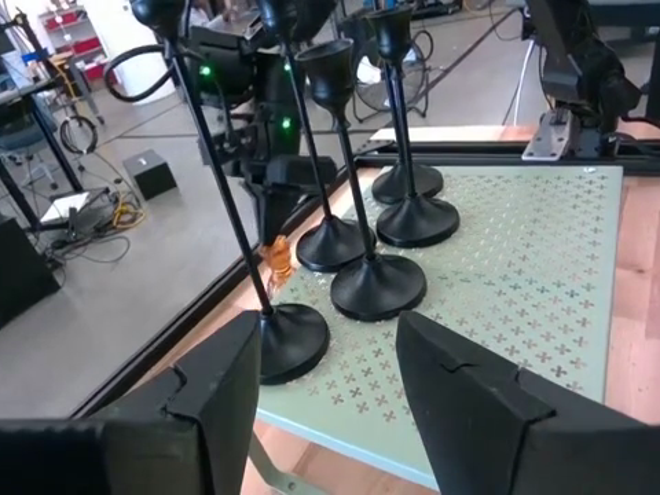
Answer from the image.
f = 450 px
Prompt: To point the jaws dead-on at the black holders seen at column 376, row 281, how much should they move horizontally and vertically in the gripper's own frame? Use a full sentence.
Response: In the tool frame, pointing the fingers straight at the black holders seen at column 376, row 281 calls for a shift of 1.9 in to the right and 2.7 in down.

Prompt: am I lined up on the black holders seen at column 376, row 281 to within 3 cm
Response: Nope.

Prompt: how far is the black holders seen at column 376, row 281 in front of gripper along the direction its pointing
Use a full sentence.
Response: In the gripper's forward direction, the gap from the tips to the black holders seen at column 376, row 281 measures 7.3 in.

